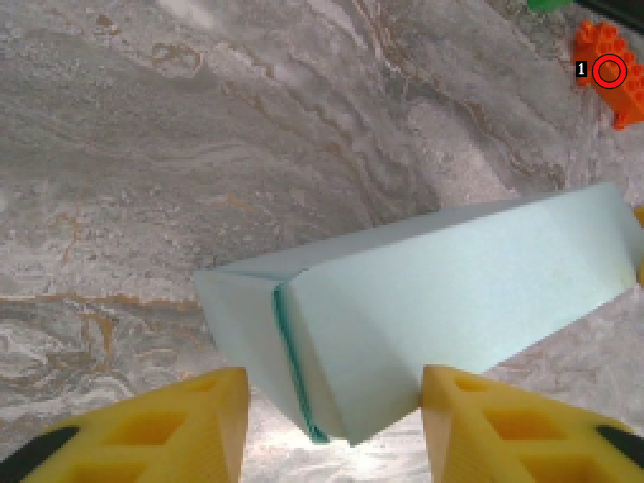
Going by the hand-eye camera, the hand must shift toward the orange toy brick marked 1 up.
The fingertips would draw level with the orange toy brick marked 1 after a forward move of 0.282 meters.
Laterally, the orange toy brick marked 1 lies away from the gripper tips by 0.226 meters to the right.
